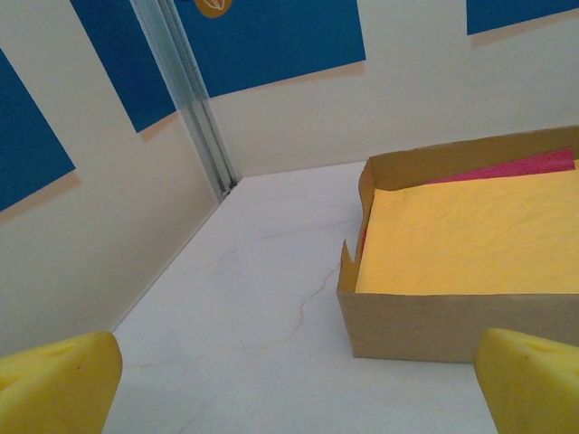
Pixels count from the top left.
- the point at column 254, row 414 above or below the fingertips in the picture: below
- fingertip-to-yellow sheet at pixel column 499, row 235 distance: 24.9 centimeters
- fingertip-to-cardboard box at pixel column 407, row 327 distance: 13.3 centimeters
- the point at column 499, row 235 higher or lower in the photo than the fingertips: higher
